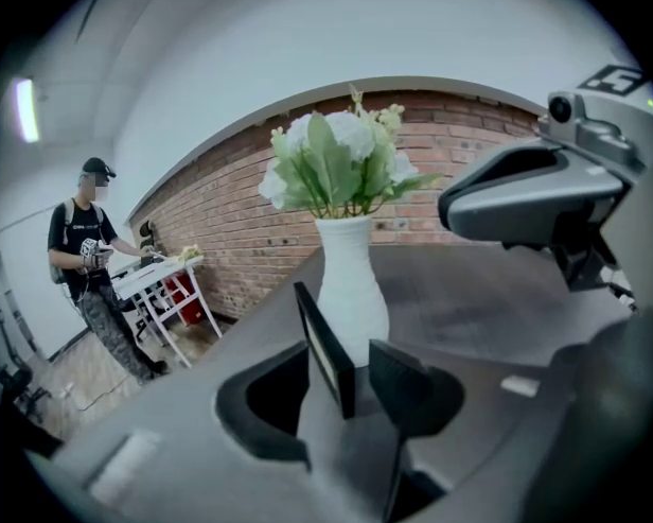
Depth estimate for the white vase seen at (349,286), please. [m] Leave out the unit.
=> 0.167
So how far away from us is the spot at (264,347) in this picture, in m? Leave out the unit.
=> 0.256
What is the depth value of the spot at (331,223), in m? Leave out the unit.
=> 0.146
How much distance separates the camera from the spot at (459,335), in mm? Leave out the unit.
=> 210
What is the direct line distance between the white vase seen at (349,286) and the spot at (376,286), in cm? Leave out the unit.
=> 3.6
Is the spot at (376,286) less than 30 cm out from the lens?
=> yep
